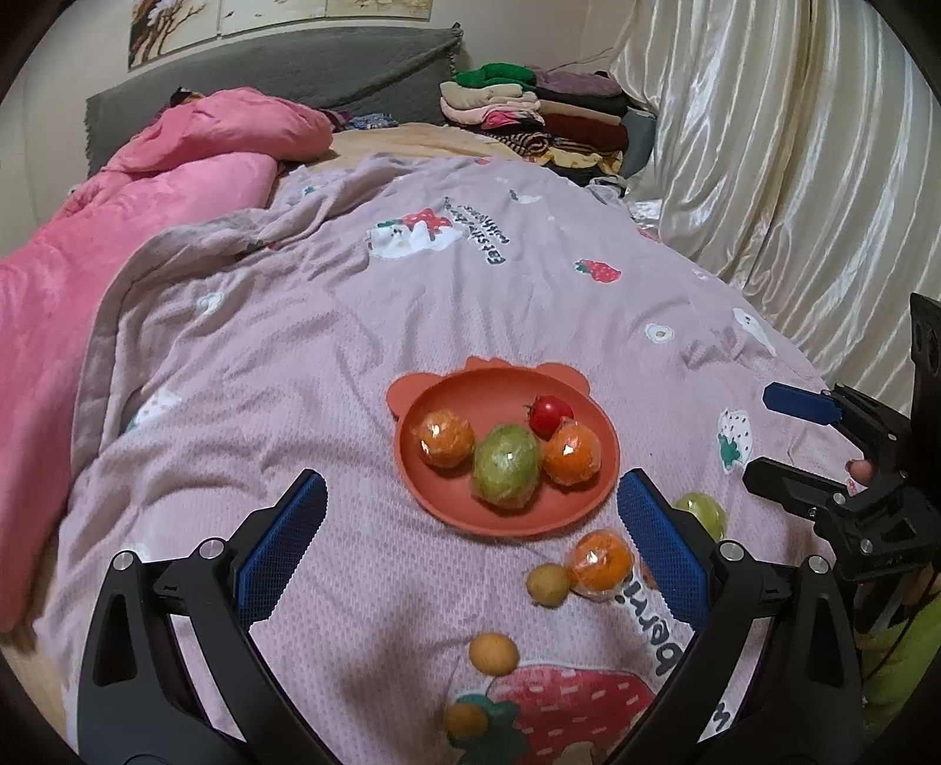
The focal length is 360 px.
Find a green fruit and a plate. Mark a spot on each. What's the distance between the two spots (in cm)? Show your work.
Green fruit: pixel (504, 479), depth: about 20.7 cm
Plate: pixel (491, 391), depth: about 27.9 cm
Gap in the image plane: about 4.9 cm
Depth gap = 27.9 - 20.7 = 7.2 cm
Total distance = sqrt(gap in the image plane^2 + depth gap^2) = sqrt(4.9^2 + 7.2^2) = 8.7 cm
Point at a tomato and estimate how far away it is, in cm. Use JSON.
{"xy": [547, 412], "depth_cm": 25.8}
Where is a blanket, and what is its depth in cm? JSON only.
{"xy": [204, 163], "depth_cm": 38.9}
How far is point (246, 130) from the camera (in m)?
0.547
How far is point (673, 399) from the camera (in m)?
0.291
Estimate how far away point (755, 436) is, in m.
0.268
